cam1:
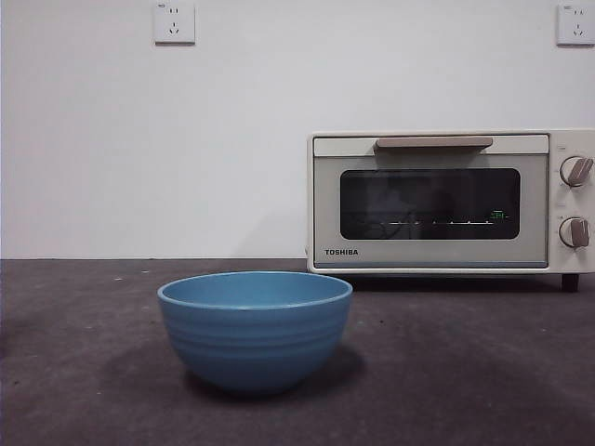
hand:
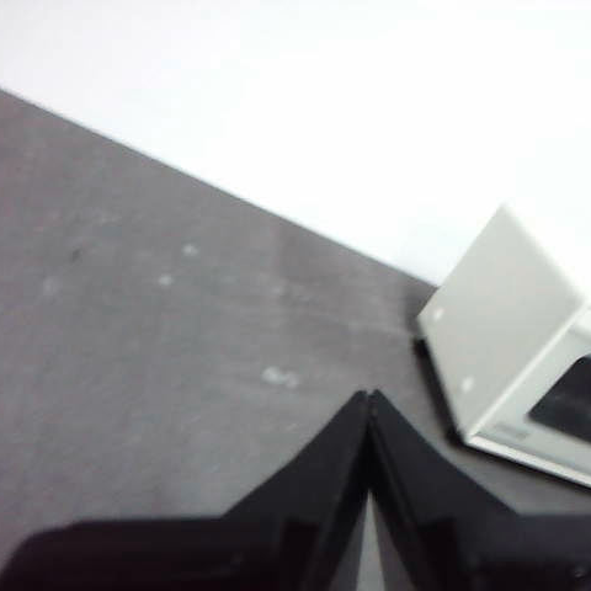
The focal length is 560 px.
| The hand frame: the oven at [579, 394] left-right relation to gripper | Right. |
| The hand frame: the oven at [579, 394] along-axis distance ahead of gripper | 0.345 m. |
